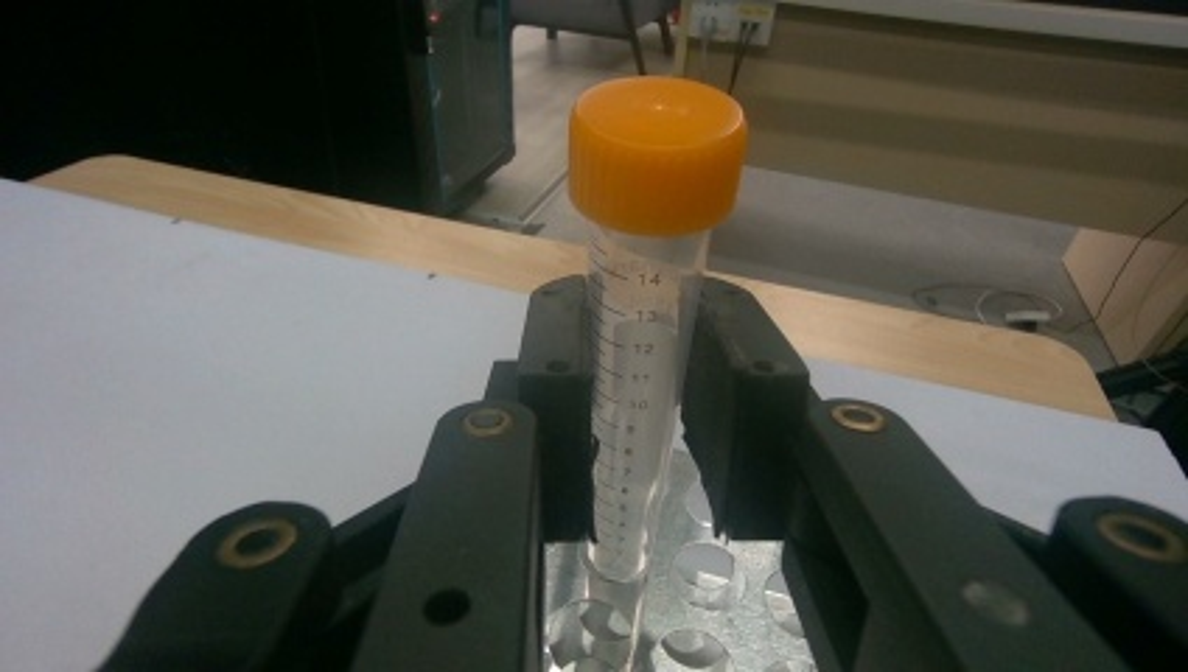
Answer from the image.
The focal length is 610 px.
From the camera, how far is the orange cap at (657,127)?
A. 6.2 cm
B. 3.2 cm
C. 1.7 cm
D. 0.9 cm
A
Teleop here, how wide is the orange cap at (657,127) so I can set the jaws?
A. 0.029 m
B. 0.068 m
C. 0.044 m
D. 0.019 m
D
